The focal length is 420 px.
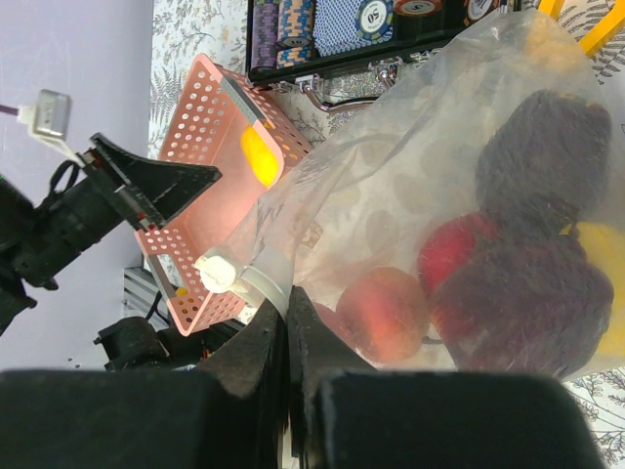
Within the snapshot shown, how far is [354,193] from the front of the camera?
168mm

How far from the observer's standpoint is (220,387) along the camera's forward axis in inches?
1.44

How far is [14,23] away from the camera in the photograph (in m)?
0.66

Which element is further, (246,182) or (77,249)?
(246,182)

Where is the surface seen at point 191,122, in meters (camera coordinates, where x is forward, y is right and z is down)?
(0.542, -0.157, -0.145)

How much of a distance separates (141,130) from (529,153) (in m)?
0.77

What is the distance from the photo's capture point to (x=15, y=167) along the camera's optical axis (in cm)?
69.3

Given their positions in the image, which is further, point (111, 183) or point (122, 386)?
point (111, 183)

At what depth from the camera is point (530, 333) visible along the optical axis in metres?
0.20

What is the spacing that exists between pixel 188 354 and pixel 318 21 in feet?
1.53

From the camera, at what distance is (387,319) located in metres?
0.16

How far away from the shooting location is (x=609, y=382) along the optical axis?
0.30 meters

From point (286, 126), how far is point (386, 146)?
0.29 m

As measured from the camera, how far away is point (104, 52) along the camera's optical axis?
0.76 metres

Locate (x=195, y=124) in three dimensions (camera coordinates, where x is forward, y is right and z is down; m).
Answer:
(0.547, -0.153, -0.144)

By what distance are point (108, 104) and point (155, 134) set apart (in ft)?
0.44

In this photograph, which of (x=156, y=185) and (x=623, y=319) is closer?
(x=623, y=319)
